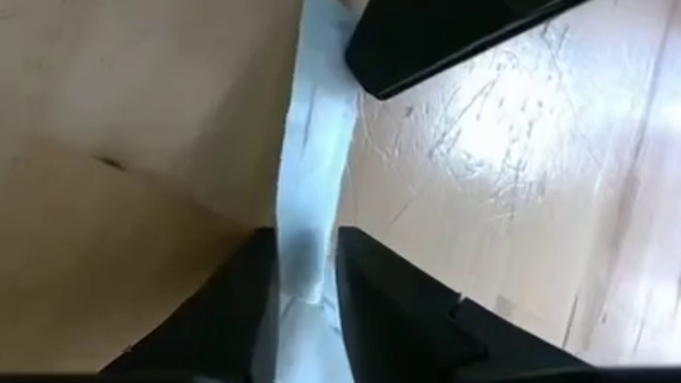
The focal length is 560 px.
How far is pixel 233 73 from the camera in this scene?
10.0 centimetres

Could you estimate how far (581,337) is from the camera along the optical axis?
20.2 centimetres

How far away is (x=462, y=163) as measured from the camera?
5.86 inches

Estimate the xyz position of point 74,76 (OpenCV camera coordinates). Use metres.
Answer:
(-0.041, -0.018, 0.081)

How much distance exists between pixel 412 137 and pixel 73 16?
0.264 ft

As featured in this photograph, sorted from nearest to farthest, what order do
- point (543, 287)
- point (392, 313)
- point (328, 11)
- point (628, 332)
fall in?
point (392, 313), point (328, 11), point (543, 287), point (628, 332)

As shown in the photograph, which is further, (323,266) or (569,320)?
(569,320)

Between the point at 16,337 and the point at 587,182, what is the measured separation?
0.174 metres

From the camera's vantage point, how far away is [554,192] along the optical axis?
18.1 centimetres

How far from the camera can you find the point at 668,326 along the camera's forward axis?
0.252 meters

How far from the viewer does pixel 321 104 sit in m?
0.114

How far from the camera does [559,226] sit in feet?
0.608

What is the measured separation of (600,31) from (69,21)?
0.170 m

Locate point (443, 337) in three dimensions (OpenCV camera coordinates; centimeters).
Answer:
(1.2, 1.7, 6.9)

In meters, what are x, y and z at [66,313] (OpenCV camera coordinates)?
(-0.043, 0.019, 0.084)

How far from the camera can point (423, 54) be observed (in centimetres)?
10.5

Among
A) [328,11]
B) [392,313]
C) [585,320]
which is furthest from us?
[585,320]

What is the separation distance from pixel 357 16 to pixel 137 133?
0.180ft

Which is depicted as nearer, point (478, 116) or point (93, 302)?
point (93, 302)

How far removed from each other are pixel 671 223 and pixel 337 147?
185mm

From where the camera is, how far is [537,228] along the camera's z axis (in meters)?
0.176

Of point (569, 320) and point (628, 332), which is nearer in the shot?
point (569, 320)

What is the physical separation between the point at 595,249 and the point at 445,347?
0.154m
